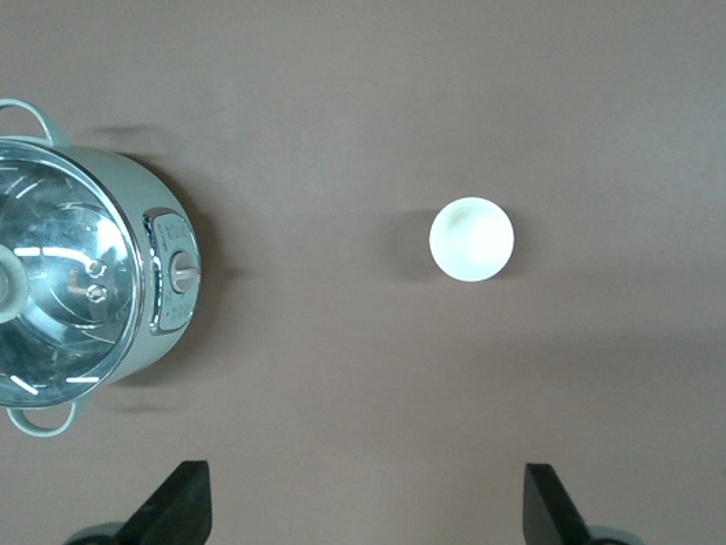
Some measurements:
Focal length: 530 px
[request] Which side of centre would the pot at (80, 258) appear on in a copy of this photo wrongly mirrored left-to-right once, left or right?
[reply] Right.
[request] If every pixel's x were replaced by width minus x, which side would the pot at (80, 258) land on, left or right?
[reply] Right.
